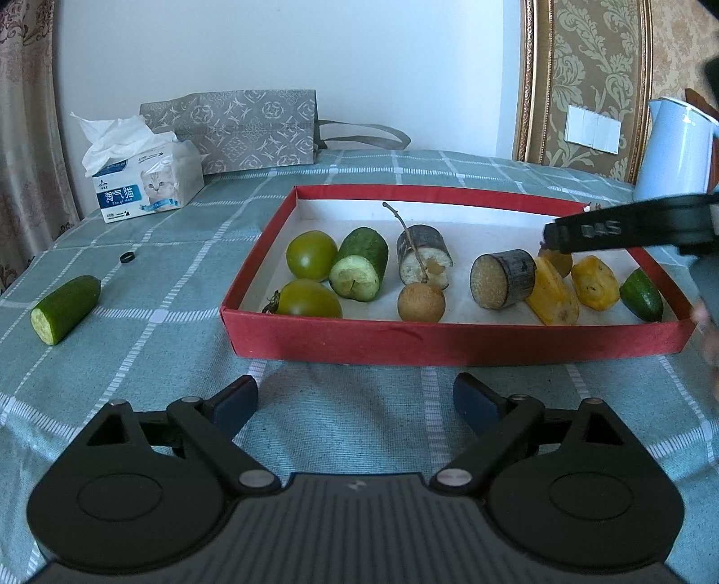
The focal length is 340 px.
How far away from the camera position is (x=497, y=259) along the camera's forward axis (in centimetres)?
18.6

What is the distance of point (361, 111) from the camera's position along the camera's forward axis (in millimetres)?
671

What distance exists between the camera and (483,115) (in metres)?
0.661

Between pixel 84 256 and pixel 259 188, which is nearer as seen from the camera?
pixel 84 256

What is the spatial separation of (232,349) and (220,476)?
124 millimetres

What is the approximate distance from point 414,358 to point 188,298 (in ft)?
0.529

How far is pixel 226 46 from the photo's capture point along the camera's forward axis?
565 millimetres

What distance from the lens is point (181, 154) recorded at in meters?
0.346

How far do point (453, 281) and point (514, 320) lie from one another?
0.171ft

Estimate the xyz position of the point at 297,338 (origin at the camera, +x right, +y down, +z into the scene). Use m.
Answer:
(-0.028, 0.019, 0.159)

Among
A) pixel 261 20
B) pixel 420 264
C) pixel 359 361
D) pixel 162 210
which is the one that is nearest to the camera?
pixel 359 361

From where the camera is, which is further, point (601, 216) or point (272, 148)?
point (272, 148)

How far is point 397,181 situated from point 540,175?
0.932 ft

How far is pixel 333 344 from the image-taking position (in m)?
0.159

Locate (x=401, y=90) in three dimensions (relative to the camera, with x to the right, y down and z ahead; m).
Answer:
(0.098, -0.463, 0.639)

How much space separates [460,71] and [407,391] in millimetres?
742

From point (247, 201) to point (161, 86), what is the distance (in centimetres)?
60.0

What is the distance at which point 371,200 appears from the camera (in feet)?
0.993

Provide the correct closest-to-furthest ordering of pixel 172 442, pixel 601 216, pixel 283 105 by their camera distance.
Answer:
pixel 172 442
pixel 601 216
pixel 283 105

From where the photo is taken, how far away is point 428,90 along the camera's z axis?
2.087 ft

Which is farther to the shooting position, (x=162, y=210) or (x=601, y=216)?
(x=162, y=210)

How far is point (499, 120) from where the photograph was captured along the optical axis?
660 millimetres

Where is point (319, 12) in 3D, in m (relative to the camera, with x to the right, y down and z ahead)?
(-0.081, -0.625, 0.530)
